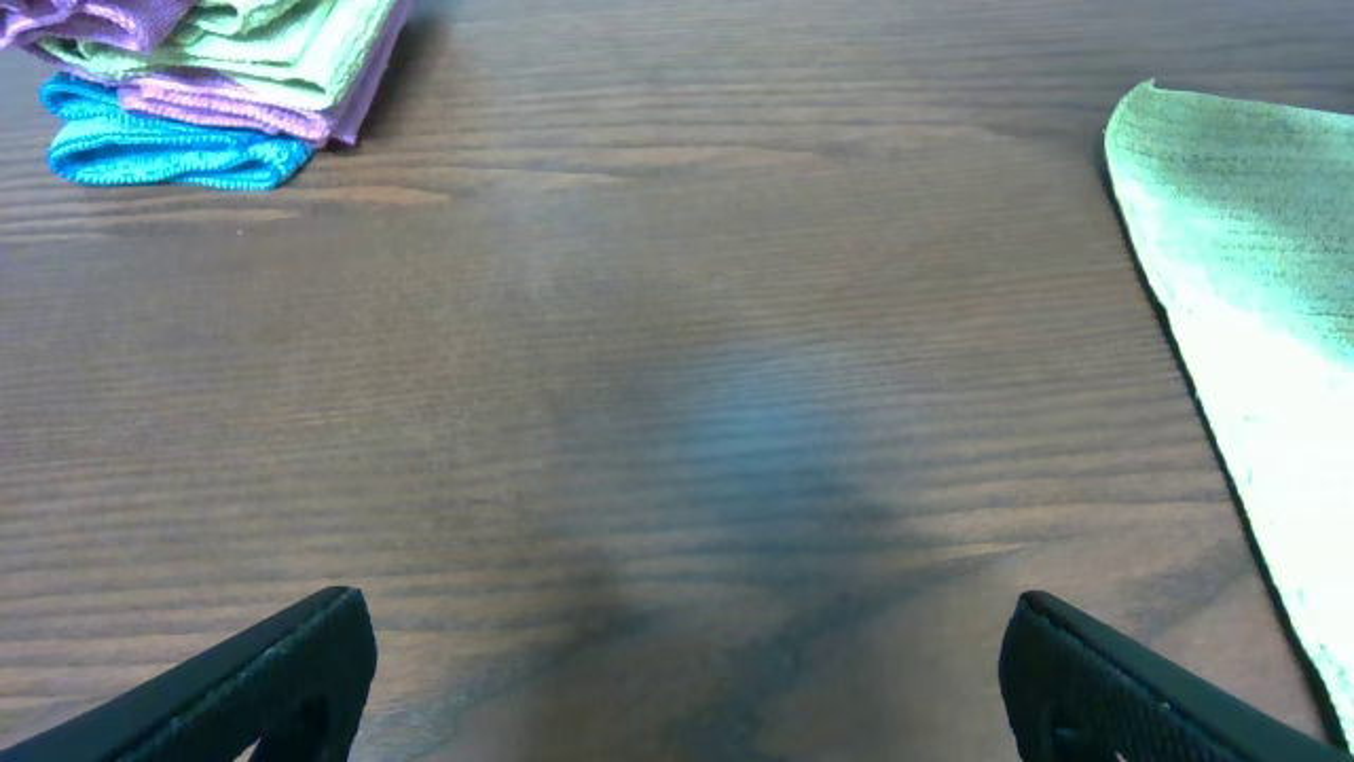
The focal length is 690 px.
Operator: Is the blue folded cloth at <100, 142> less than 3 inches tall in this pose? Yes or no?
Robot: Yes
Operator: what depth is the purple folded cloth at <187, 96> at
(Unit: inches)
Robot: Approx. 10.1 inches
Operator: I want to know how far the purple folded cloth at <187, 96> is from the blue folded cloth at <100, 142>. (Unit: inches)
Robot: Approx. 1.6 inches
